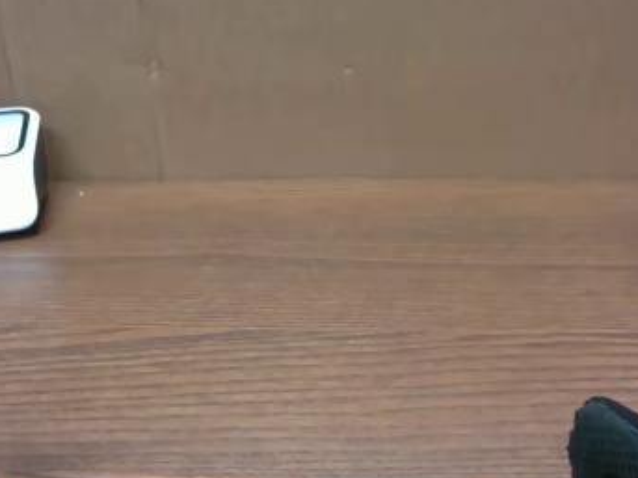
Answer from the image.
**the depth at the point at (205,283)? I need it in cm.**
45.7 cm or so.

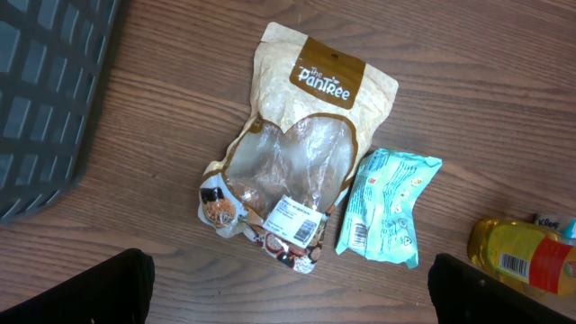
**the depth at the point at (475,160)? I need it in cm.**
33.0 cm or so.

